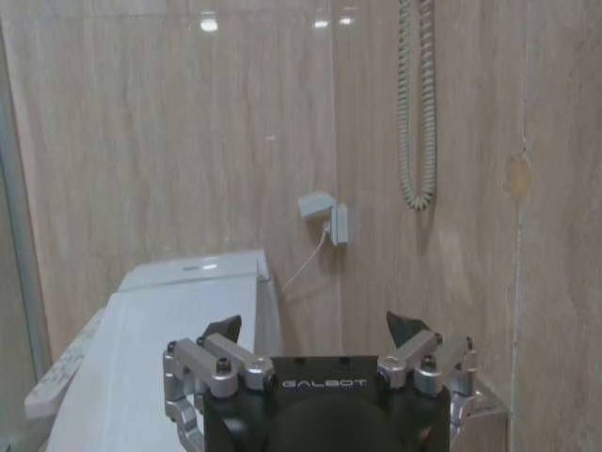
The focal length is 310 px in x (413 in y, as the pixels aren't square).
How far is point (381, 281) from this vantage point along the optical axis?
751 millimetres

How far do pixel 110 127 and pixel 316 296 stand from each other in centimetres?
82.0

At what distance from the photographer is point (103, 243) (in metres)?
1.024

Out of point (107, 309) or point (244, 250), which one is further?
point (244, 250)

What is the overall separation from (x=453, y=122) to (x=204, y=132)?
83.6cm

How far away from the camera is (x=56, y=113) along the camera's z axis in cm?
99.3

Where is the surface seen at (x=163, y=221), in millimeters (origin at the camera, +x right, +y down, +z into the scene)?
(-487, -23, 1045)

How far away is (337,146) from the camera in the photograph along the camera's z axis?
3.538 ft

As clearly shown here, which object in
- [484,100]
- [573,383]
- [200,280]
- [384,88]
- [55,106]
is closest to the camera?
[573,383]

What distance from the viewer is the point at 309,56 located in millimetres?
1058

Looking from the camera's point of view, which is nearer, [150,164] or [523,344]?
[523,344]

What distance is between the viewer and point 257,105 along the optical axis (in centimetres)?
104.8

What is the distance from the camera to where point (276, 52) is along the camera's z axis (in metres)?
1.046

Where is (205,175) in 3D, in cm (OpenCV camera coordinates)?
(-34.1, -14.2, 104.8)

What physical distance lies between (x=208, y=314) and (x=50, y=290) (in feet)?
2.271

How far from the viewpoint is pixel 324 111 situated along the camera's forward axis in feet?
3.505

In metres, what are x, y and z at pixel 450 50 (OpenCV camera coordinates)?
(0.205, -0.191, 0.430)

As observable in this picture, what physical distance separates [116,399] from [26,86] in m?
0.859

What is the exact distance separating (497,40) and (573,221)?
17.7 cm

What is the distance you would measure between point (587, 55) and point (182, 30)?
3.518 feet

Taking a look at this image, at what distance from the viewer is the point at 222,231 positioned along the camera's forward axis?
1.060 metres

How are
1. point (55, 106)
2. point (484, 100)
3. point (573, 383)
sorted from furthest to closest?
point (55, 106)
point (484, 100)
point (573, 383)

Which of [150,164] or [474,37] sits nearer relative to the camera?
[474,37]
